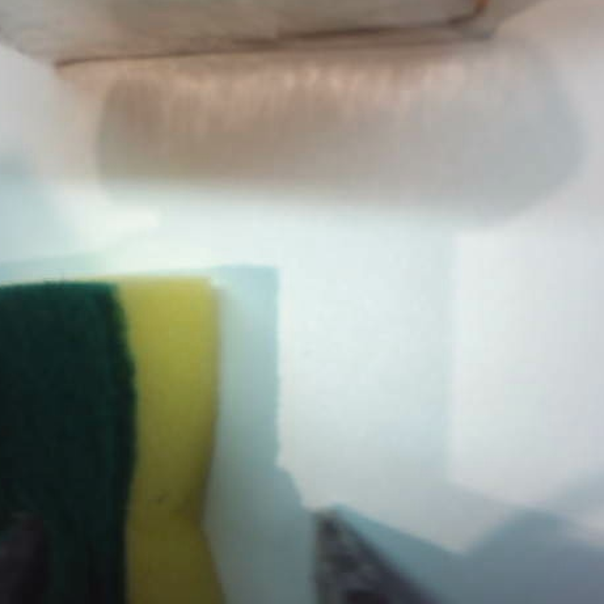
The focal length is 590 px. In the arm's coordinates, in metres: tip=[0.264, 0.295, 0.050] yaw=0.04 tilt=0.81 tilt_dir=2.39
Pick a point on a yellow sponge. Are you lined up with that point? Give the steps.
Yellow sponge: pixel (169, 312)
Going straight down, the gripper lands at: (259, 485)
Error right in the image ≈ -0.010 m
Error up in the image ≈ 0.032 m
Image right, in the arm's axes = (cos(yaw), sin(yaw)) = (cos(0.04), sin(0.04)) = (0.999, 0.040)
Image up, in the arm's axes = (-sin(yaw), cos(yaw)) = (-0.040, 0.999)
Move = error right × image right + error up × image up = -0.010 × (0.999, 0.040) + 0.032 × (-0.040, 0.999) = (-0.011, 0.032) m
Goal = tip + move = (0.264, 0.295) + (-0.011, 0.032) = (0.253, 0.327) m
Length of the move = √((-0.011)² + 0.032²) = 0.034 m
Lined up (within 0.02 m)? 0.034 ≥ 0.02, so no
